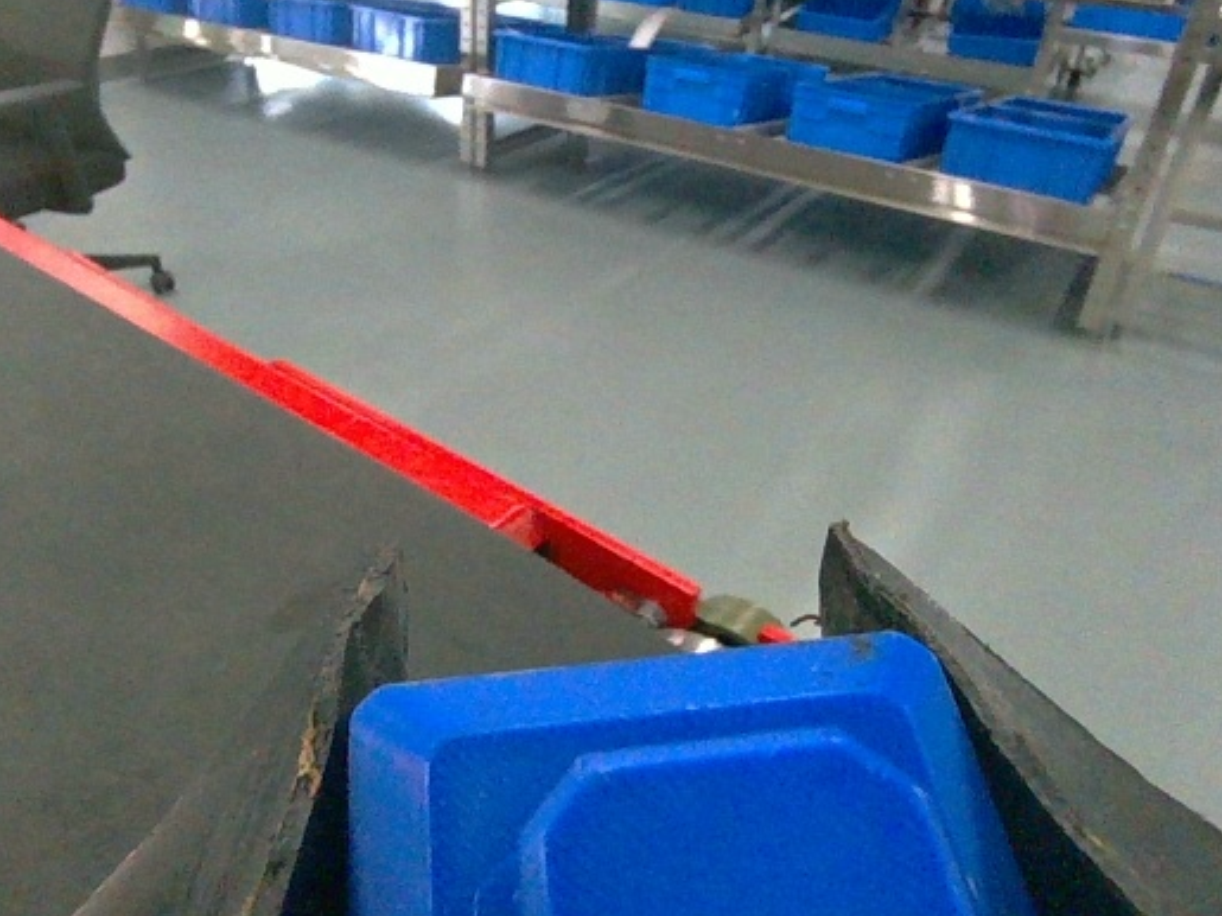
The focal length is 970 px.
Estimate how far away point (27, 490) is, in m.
0.520
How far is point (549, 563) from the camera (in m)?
0.478
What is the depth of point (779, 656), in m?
0.072
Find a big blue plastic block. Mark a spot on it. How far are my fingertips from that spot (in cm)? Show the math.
Where the fingertips would meet: pixel (612, 590), depth: about 10.0 cm
Big blue plastic block: pixel (798, 777), depth: about 6.3 cm
Ahead = object depth - fingertip depth = 6.3 - 10.0 = -3.7 cm
Right of the fingertips: about 0.9 cm
Down from the fingertips: about 0.4 cm
Total distance = sqrt(ahead^2 + right^2 + down^2) = sqrt((-3.7)^2 + 0.9^2 + 0.4^2) = 3.8 cm
